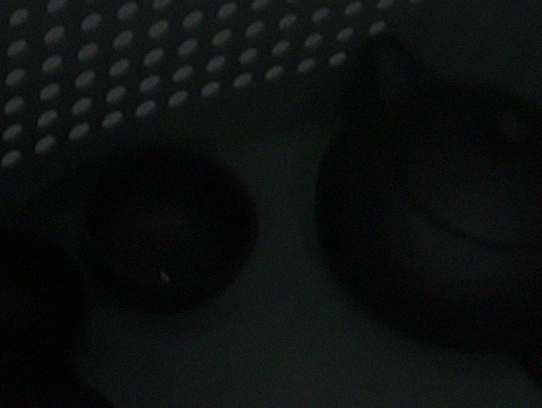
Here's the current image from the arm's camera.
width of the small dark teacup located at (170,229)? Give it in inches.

1.8 inches

